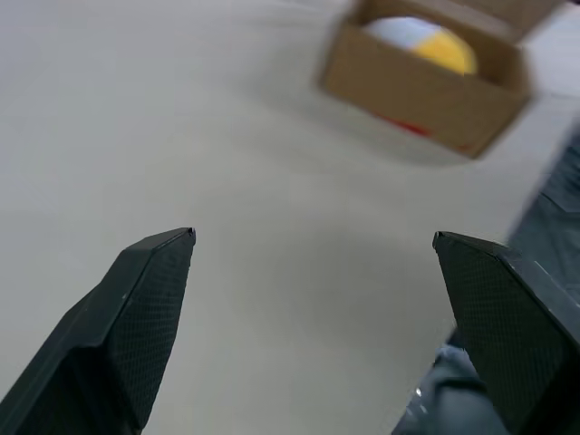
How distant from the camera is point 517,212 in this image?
0.26 m

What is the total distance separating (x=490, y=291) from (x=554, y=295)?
12mm

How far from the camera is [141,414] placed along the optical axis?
6.7 cm

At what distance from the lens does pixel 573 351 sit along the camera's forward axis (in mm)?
56

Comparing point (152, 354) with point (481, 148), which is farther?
point (481, 148)

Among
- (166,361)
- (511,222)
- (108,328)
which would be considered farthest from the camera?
(511,222)

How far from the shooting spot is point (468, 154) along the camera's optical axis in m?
0.29

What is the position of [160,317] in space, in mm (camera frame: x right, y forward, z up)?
(-28, 76, -21)

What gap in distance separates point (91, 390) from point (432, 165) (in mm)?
268

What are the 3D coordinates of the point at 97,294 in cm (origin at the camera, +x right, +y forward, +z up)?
(-3.5, 6.4, -1.4)

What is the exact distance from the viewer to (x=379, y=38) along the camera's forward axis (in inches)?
9.99

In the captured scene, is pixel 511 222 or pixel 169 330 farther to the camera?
pixel 511 222

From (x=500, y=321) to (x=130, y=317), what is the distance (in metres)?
0.07

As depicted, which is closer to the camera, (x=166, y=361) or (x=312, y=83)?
(x=166, y=361)

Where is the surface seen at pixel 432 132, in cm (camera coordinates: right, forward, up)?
(11.6, 28.9, 7.0)

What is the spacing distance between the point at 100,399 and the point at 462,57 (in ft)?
1.09

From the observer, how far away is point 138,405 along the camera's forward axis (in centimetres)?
6.5

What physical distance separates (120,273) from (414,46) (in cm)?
28.7

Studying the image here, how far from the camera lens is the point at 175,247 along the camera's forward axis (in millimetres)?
88

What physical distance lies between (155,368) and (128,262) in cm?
2.3

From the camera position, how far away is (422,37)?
0.28 metres

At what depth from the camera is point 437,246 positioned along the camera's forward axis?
0.345 feet

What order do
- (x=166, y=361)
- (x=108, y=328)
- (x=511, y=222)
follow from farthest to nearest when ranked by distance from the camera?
1. (x=511, y=222)
2. (x=166, y=361)
3. (x=108, y=328)
